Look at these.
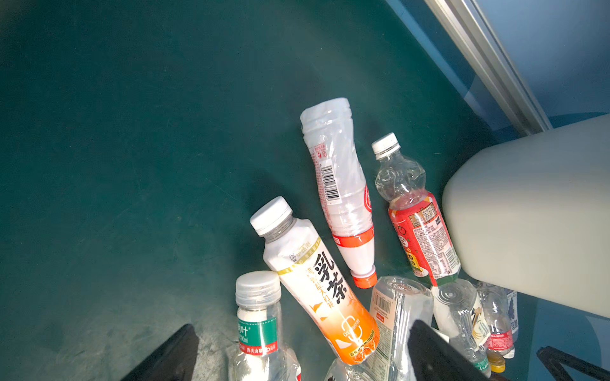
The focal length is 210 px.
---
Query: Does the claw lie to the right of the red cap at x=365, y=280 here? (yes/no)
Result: no
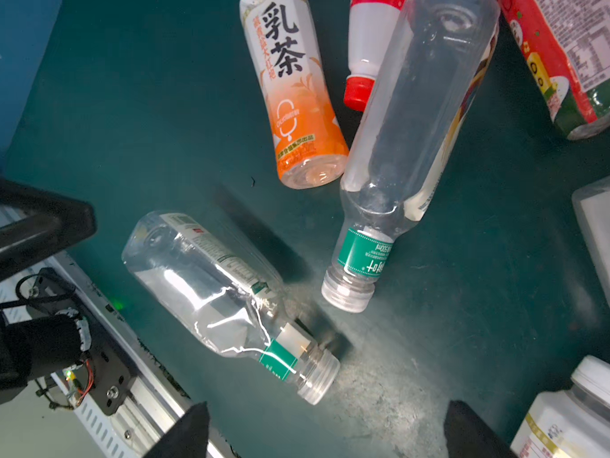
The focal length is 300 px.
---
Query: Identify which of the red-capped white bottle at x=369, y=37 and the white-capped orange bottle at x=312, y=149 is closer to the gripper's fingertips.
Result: white-capped orange bottle
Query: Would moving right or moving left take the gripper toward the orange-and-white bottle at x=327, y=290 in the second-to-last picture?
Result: right
